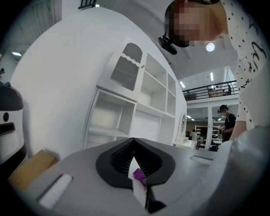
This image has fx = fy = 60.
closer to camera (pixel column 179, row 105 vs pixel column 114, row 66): Pixel column 114, row 66
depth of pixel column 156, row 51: 122 centimeters
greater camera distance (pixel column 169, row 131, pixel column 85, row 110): Pixel column 169, row 131
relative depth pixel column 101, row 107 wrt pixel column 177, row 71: -355 centimeters
